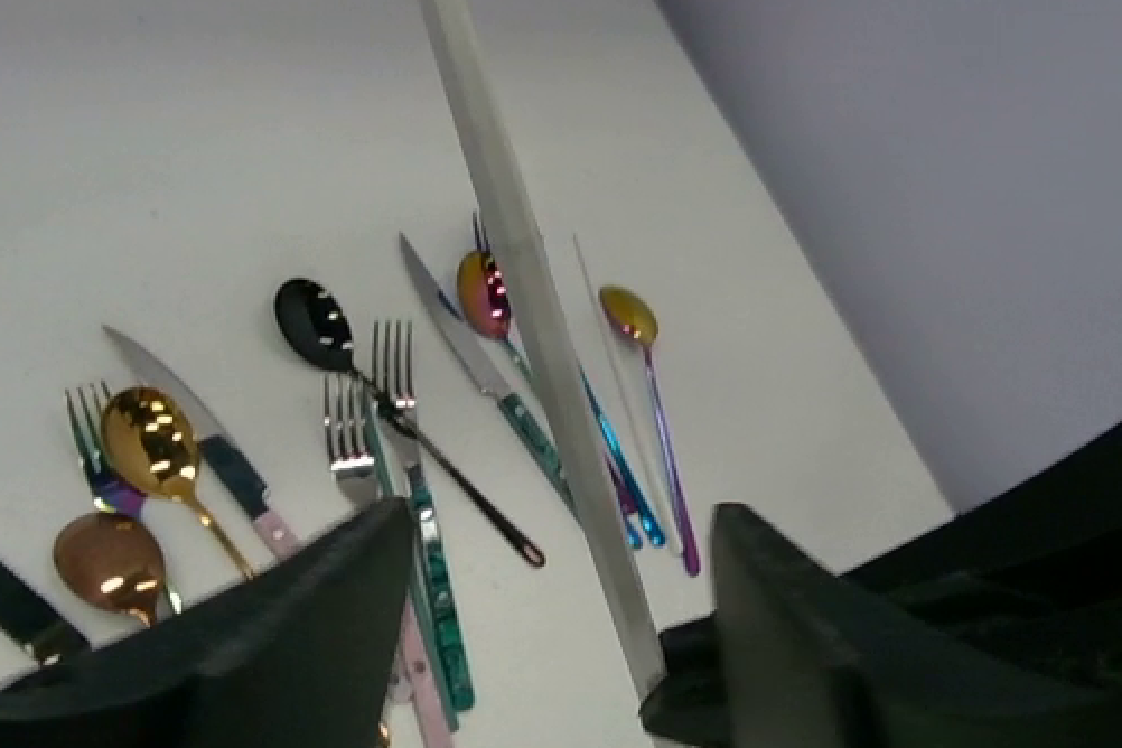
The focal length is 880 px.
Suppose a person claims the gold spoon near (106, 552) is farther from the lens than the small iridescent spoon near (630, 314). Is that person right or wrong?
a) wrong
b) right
a
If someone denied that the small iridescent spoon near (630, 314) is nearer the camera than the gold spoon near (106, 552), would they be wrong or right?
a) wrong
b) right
b
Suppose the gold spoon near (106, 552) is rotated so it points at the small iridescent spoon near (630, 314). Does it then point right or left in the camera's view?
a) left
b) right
b
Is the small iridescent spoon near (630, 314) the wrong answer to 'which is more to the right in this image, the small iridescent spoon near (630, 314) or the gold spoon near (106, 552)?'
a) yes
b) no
b
